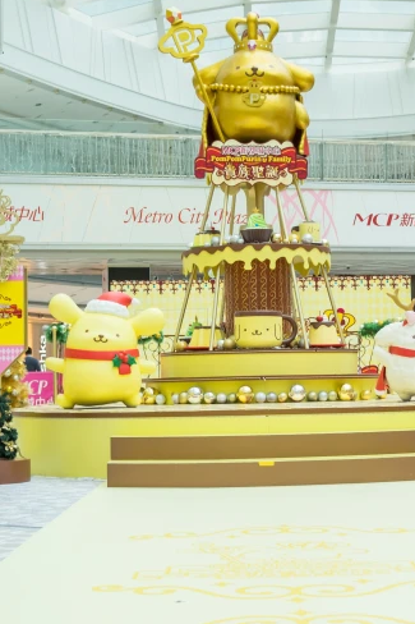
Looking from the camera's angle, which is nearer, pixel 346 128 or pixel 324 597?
pixel 324 597

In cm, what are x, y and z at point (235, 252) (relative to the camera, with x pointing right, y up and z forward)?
(26, 55, 966)

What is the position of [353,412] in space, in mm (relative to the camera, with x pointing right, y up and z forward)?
(1083, -746, 7750)

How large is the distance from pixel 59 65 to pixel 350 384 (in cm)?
1416

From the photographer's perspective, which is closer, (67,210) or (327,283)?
(327,283)

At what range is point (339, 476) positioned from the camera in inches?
277

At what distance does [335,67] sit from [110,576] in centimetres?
2405

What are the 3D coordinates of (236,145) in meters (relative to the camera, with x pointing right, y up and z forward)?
(0.29, 1.61, 10.20)

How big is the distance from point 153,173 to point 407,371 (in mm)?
10220

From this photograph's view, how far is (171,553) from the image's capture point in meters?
4.48

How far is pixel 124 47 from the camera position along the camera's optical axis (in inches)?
925

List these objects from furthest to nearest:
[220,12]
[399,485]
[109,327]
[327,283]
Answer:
[220,12]
[327,283]
[109,327]
[399,485]

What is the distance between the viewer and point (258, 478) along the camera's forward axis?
7.04m

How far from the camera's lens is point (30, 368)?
15742 millimetres

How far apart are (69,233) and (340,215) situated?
476 cm

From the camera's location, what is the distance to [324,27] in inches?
965

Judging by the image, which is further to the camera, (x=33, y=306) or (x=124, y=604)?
(x=33, y=306)

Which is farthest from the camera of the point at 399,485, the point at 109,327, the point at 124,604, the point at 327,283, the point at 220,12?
the point at 220,12

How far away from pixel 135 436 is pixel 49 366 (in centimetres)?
151

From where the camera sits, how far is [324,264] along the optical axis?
9968 mm

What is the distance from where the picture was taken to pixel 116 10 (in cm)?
2266

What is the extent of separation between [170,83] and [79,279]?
503 cm

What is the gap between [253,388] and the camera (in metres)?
8.84
